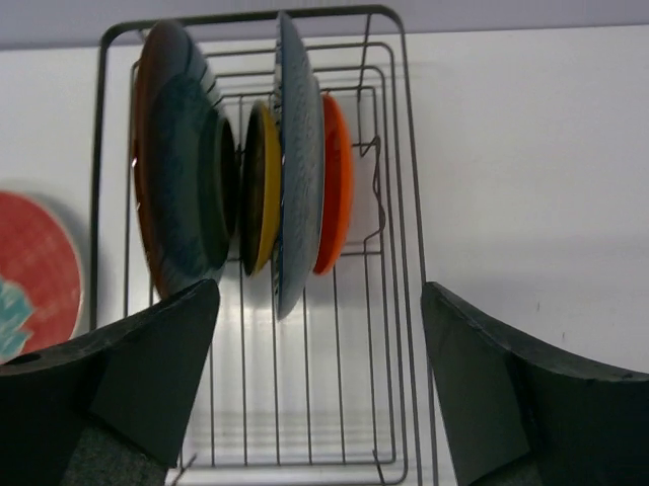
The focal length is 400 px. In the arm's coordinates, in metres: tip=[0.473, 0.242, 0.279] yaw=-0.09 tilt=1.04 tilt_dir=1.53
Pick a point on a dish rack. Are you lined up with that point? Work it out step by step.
Dish rack: pixel (407, 203)
Where the gripper would land, going straight down: (351, 302)
Error right in the picture ≈ 0.057 m
Error up in the picture ≈ 0.100 m
Picture right, in the arm's axes = (cos(yaw), sin(yaw)) = (cos(-0.09), sin(-0.09)) = (0.996, -0.090)
Picture up, in the arm's axes = (-sin(yaw), cos(yaw)) = (0.090, 0.996)
Move = error right · picture right + error up · picture up = 0.057 · (0.996, -0.090) + 0.100 · (0.090, 0.996) = (0.066, 0.094) m
New position = tip + move = (0.473, 0.242) + (0.066, 0.094) = (0.539, 0.336) m
Distance to move = √(0.066² + 0.094²) = 0.115 m
Lined up (within 0.02 m)? 0.115 ≥ 0.02, so no
